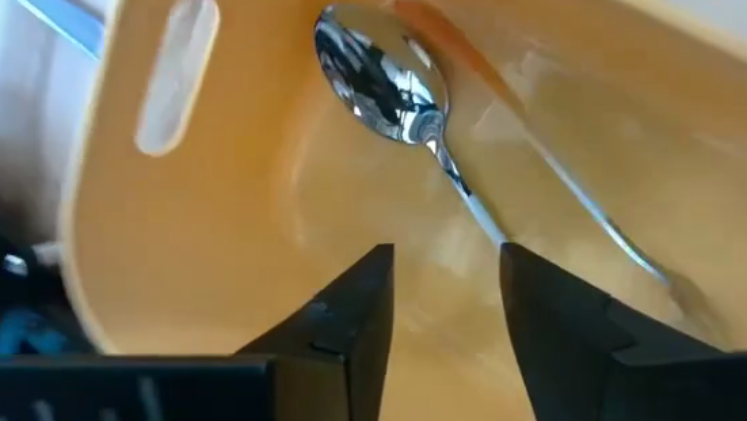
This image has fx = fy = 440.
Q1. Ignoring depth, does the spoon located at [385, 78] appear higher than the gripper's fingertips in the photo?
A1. yes

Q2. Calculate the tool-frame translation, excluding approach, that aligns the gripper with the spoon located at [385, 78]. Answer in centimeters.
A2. left by 1.8 centimeters, up by 4.1 centimeters

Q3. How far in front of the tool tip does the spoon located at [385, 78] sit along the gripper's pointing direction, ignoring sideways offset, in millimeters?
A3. approx. 44 millimeters

